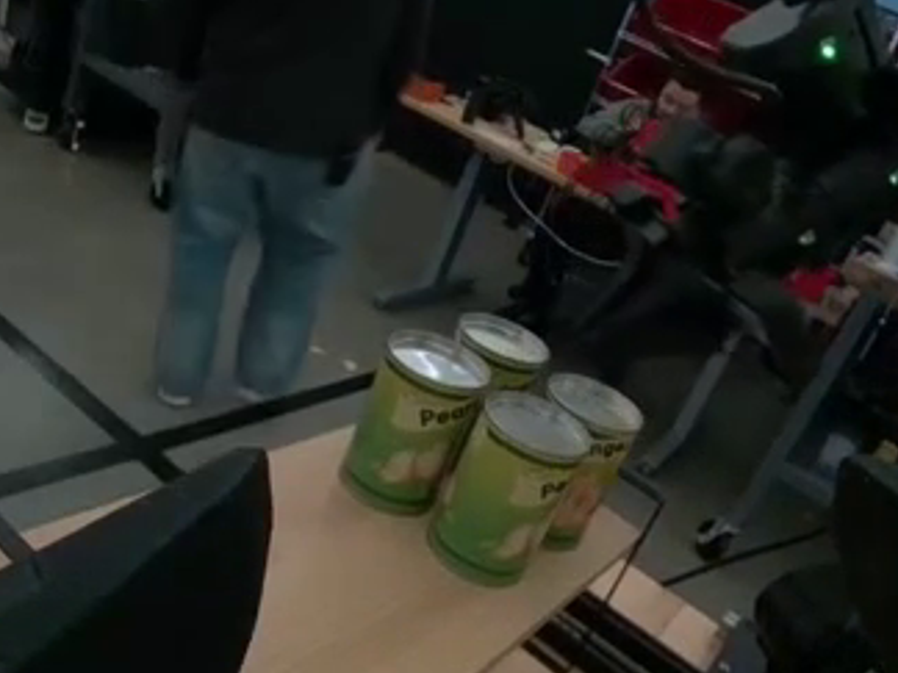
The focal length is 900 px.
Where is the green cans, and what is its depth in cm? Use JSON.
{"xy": [491, 444], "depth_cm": 50.8}
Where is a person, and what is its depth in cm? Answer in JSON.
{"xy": [278, 95], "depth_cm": 188.9}
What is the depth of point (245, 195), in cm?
208.4
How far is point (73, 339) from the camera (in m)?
2.55
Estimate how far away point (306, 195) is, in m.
2.09
